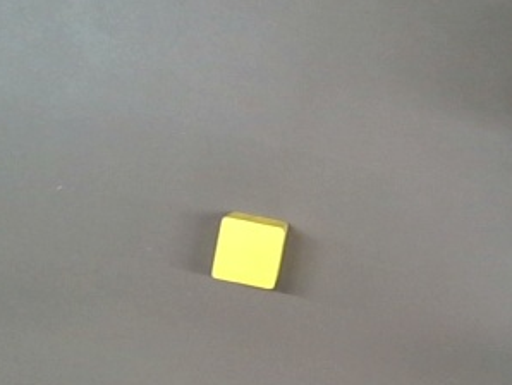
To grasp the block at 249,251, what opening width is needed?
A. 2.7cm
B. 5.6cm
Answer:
B. 5.6cm
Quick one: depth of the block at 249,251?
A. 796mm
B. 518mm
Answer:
B. 518mm
